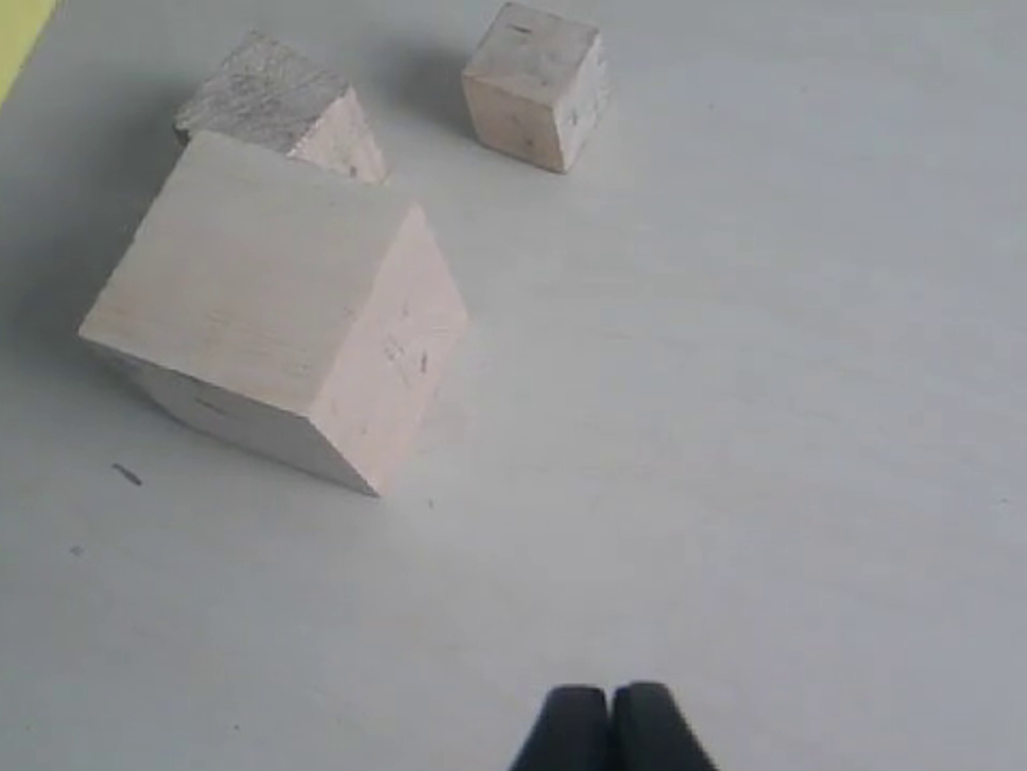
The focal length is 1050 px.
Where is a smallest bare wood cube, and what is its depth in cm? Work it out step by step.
Pixel: (536, 84)
Opposite edges: (472, 61), (602, 111)
Size in pixels = √((602 - 472)² + (111 - 61)²) = 139 px
Actual size ≈ 5.5 cm
Distance from the camera = focal length · actual size / size in pixels = 1050 · 5.5 / 139 = 41.5 cm
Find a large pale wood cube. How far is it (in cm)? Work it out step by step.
Pixel: (280, 304)
Opposite edges: (137, 234), (439, 376)
Size in pixels = √((439 - 137)² + (376 - 234)²) = 334 px
Actual size ≈ 10.8 cm
Distance from the camera = focal length · actual size / size in pixels = 1050 · 10.8 / 334 = 34.0 cm
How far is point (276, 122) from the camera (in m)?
0.37
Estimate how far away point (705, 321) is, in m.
0.39
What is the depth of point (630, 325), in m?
0.40
